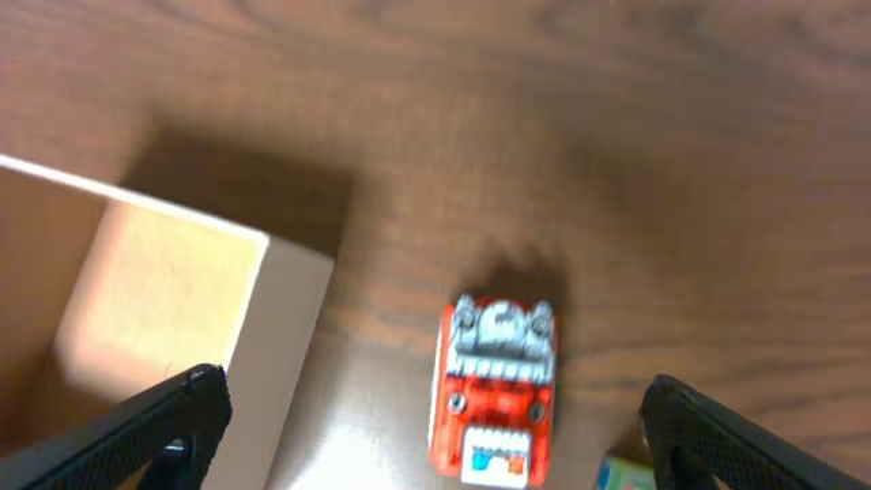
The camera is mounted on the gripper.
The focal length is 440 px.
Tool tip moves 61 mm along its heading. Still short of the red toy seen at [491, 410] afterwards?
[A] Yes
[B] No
[A] Yes
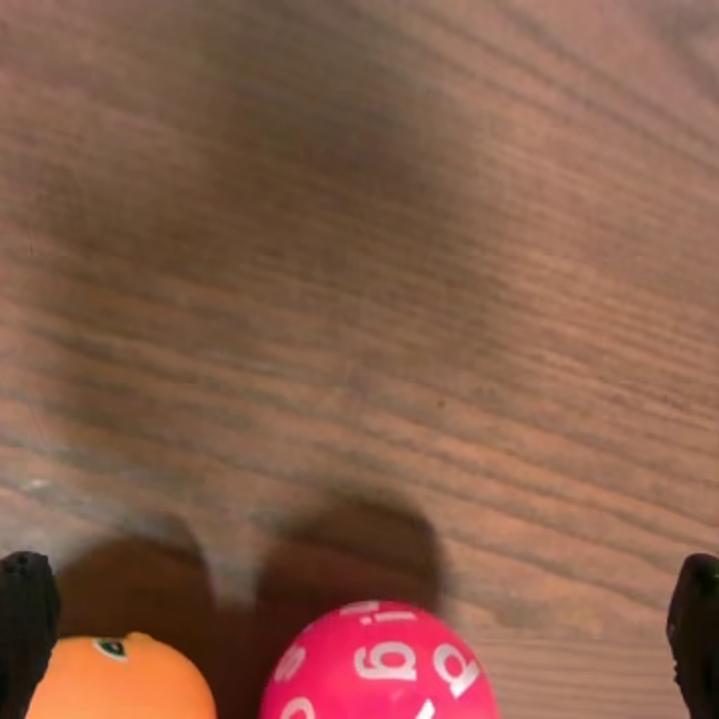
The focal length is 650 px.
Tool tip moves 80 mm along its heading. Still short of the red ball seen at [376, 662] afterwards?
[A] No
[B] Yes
[A] No
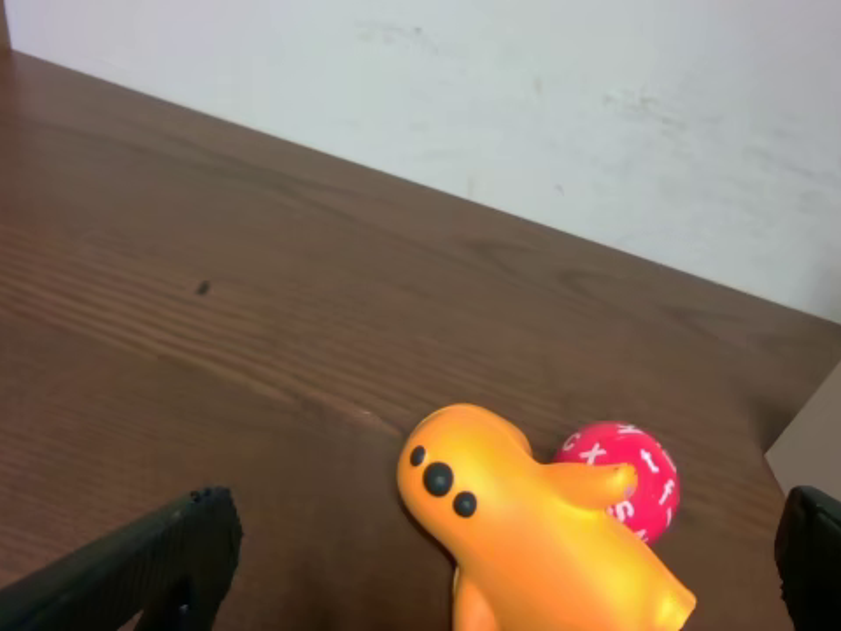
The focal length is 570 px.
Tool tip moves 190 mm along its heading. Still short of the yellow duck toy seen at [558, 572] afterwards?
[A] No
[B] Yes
[A] No
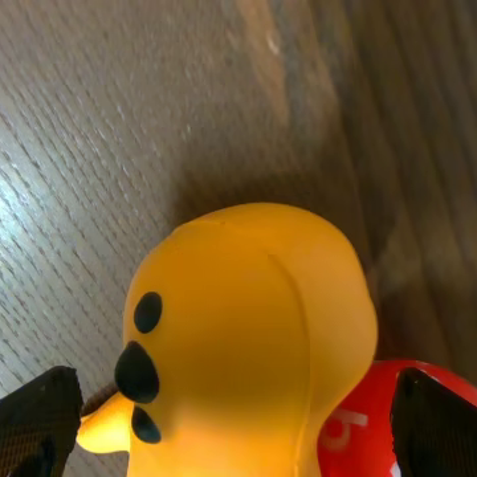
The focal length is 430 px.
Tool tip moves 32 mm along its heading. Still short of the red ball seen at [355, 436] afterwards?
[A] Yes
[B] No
[B] No
